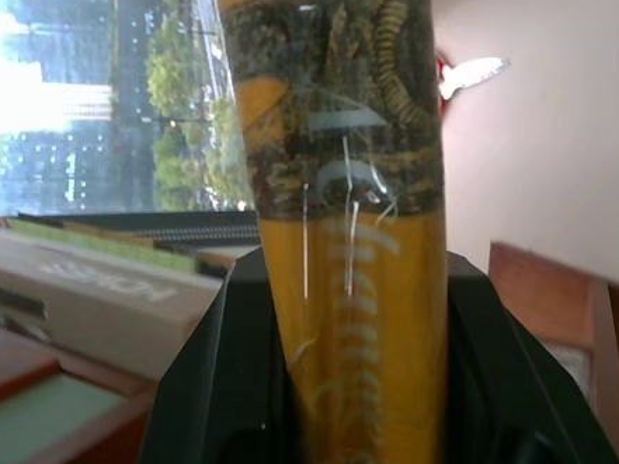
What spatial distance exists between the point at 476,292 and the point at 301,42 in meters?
0.038

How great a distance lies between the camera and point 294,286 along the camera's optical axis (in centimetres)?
6.1

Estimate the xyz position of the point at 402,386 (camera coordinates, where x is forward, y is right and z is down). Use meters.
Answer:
(0.061, 0.010, 0.017)

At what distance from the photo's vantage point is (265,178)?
0.061 metres

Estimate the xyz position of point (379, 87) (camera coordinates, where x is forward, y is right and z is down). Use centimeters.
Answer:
(5.8, 0.7, -1.5)

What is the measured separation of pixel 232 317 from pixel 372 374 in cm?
1.7

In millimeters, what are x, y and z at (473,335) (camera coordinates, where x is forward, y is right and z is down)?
(64, 19, 12)

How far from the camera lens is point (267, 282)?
0.233 ft

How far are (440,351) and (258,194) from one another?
0.087 feet

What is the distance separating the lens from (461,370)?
64 mm

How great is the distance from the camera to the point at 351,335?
61 mm

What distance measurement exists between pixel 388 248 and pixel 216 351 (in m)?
0.022

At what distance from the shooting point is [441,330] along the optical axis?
63 millimetres

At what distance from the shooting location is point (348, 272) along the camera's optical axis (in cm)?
6.0

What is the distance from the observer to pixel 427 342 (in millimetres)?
61

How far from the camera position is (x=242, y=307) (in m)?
0.067
